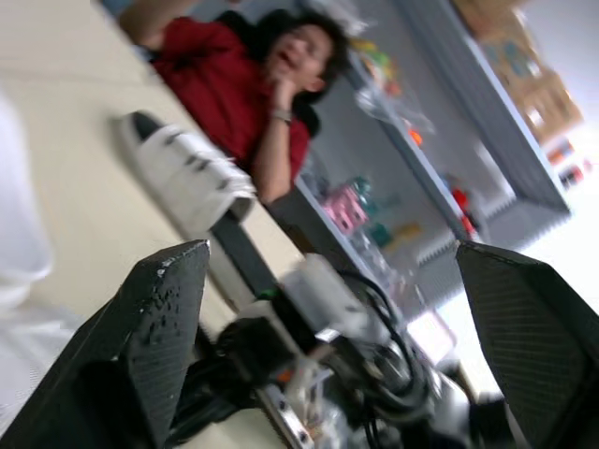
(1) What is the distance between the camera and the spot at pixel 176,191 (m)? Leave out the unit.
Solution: 0.358
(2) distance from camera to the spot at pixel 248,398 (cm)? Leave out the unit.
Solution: 21.3
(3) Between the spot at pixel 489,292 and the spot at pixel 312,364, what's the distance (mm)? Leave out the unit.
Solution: 159
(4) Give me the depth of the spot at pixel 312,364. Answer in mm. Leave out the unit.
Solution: 224
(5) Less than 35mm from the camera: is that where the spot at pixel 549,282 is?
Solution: no
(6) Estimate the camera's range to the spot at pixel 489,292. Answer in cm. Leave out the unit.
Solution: 8.6
